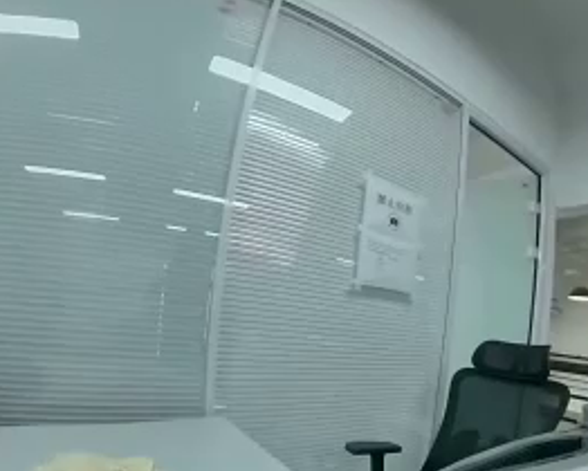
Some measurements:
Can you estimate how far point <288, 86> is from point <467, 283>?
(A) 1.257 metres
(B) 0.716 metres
A
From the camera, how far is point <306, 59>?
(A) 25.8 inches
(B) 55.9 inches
B
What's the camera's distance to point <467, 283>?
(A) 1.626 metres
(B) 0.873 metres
A
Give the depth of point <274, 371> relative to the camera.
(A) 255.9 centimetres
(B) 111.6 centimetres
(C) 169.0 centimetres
B
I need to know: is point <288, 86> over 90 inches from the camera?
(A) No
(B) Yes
A
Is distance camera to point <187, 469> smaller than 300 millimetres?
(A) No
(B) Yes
A
